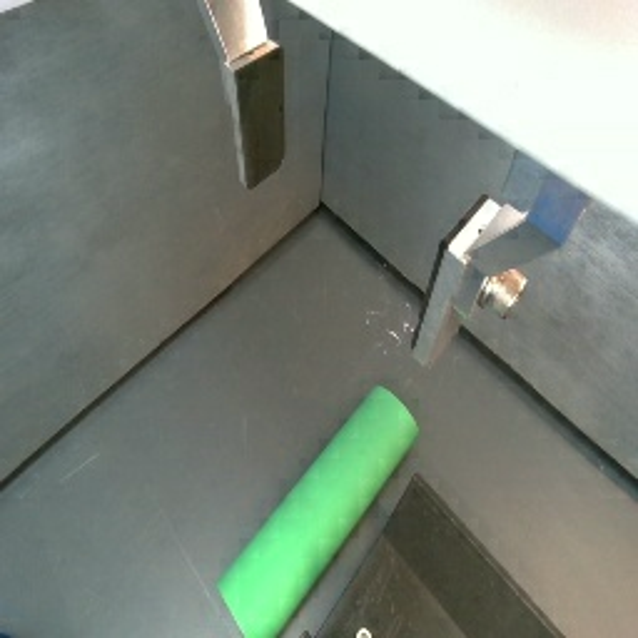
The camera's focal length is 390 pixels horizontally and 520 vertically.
What's the depth of the surface at [85, 317] in this frame? Give it in centimetres. 30.2
The surface at [442, 427] is how far from the camera? Give it in centimetres. 30.4
Estimate the distance from the camera to the surface at [85, 103]. Give it in centimetres. 29.6
What's the depth of the surface at [404, 95] in this frame? Give it in centimetres. 36.6
Please tell me whether the surface at [88, 345] or the surface at [73, 579] is farther from the camera. surface at [88, 345]
How far is the surface at [594, 517] from me, looking through this camera? Give it in centimetres. 27.1
What's the straight distance from the surface at [85, 317] over to the surface at [442, 427]? Give it in centimetres. 28.5
